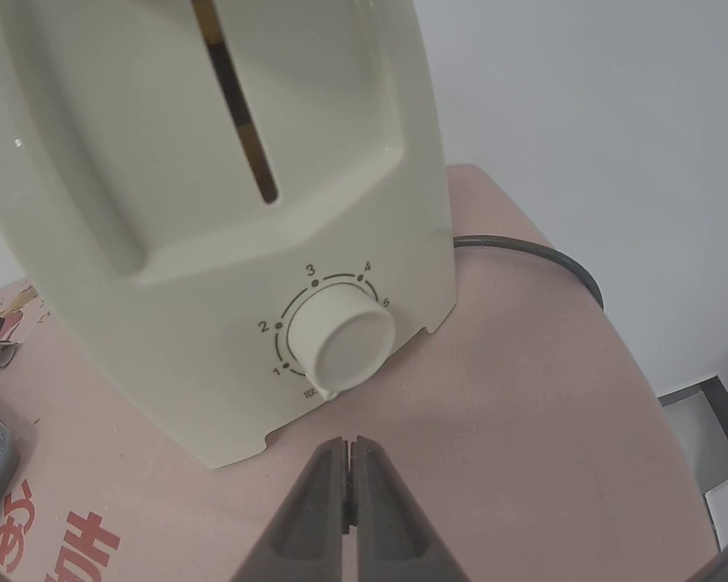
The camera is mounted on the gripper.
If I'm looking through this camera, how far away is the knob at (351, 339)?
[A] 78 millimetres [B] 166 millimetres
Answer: A
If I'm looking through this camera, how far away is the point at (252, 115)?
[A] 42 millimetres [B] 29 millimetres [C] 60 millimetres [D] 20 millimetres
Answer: C
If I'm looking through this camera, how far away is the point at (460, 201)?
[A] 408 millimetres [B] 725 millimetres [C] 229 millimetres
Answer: C
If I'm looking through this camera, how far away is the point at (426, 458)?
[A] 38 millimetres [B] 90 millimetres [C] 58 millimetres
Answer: B
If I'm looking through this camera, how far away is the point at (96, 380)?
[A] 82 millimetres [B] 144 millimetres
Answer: B
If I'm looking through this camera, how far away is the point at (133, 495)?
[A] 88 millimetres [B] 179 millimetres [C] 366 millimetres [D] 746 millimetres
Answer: A
